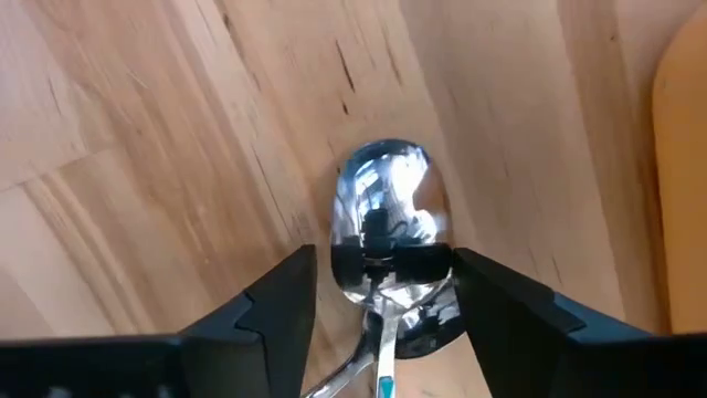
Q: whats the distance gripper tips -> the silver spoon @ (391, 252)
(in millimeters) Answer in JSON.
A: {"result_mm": 9}
